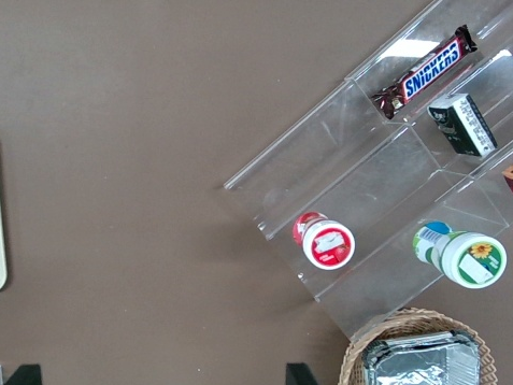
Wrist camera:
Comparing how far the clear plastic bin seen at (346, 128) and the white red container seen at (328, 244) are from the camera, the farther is the clear plastic bin.
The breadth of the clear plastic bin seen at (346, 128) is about 9.4 cm.
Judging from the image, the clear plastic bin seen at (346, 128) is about 21.8 cm long.
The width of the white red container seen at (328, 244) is 4.9 cm.
